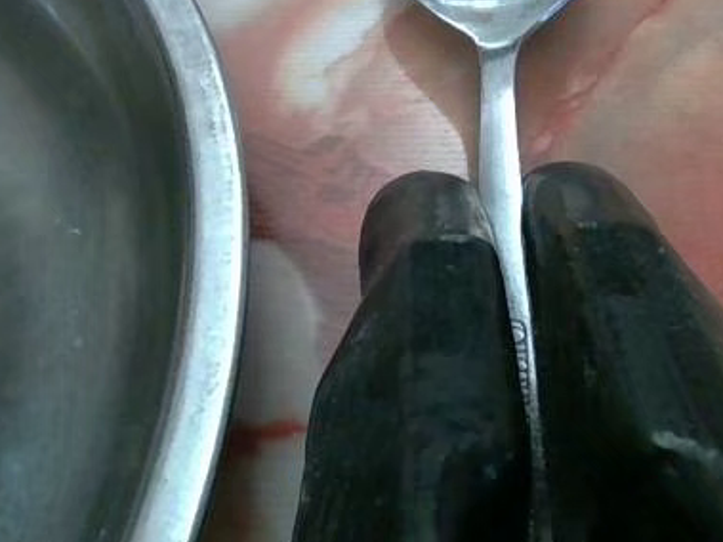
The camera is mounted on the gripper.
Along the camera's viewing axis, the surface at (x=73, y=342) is 10.8 cm out.
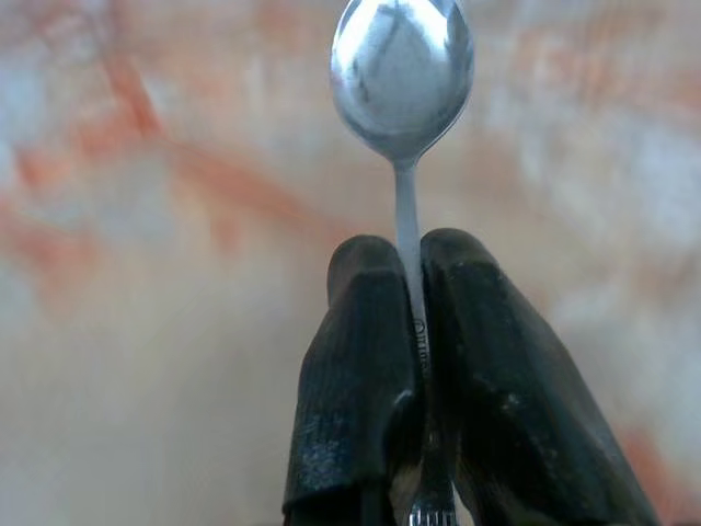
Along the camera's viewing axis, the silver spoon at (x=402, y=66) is 11.3 cm out.
